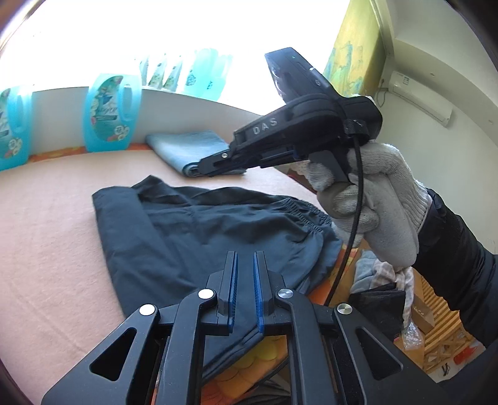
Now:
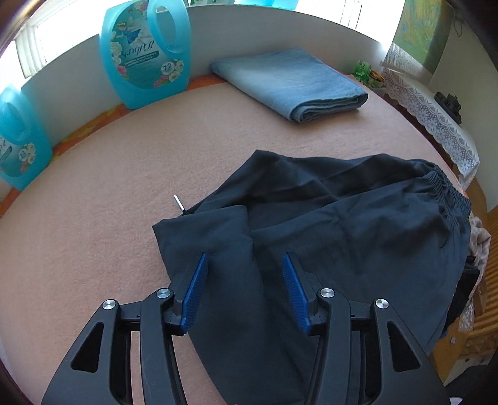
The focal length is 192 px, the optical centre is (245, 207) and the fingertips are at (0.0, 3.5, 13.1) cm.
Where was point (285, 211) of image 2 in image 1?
[160, 207]
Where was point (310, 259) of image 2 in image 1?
[167, 227]
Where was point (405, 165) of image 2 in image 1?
[258, 194]
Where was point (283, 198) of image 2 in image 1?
[161, 201]
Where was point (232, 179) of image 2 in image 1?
[135, 186]
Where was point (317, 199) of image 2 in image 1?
[181, 204]
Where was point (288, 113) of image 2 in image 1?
[181, 169]
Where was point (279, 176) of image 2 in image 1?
[160, 190]
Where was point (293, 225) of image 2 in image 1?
[160, 210]
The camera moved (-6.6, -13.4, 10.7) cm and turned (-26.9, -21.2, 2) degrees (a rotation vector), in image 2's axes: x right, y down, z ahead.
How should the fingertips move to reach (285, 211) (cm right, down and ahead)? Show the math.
In image 1: (160, 207)
Lens distortion: small
Without the rotation = (160, 207) rotated by (26.9, 21.2, -2) degrees = (231, 115)
Disparity in y = 115 - 211 = -96 px
Pixels from centre = 115 - 207 = -92 px
Depth = (focal length * move down - pixels from centre * move ahead) / disparity = (192 * (-13.4) - (-92) * 10.7) / (-96) = (-2572.8 - (-984.4)) / (-96) = -1588.4 / (-96) = 16.5 cm
Right of the camera = (x - centre x) * depth / focal length = (285 - 245) * 16.5 / 192 = 3.4 cm
Down from the camera = (y - centre y) * depth / focal length = (211 - 207) * 16.5 / 192 = 0.3 cm
From the fingertips = (right, down, depth) - fingertips = (3.4, 0.3, 16.5) - (0.0, 3.5, 13.1) = (3.4, -3.2, 3.4) cm
Is that point where the fingertips would close? no
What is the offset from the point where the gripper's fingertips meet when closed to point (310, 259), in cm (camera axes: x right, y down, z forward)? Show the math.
In image 1: (167, 227)
Lens distortion: small
Without the rotation = (167, 227) rotated by (26.9, 21.2, -2) degrees = (240, 136)
Disparity in y = 136 - 259 = -123 px
Pixels from centre = 136 - 207 = -71 px
Depth = (focal length * move down - pixels from centre * move ahead) / disparity = (192 * (-13.4) - (-71) * 10.7) / (-123) = (-2572.8 - (-759.7)) / (-123) = -1813.1 / (-123) = 14.7 cm
Right of the camera ~ 5.4 cm
Down from the camera ~ 4.2 cm
From the fingertips = (right, down, depth) - fingertips = (5.4, 4.2, 14.7) - (0.0, 3.5, 13.1) = (5.4, 0.7, 1.6) cm
Is that point where the fingertips would close? no
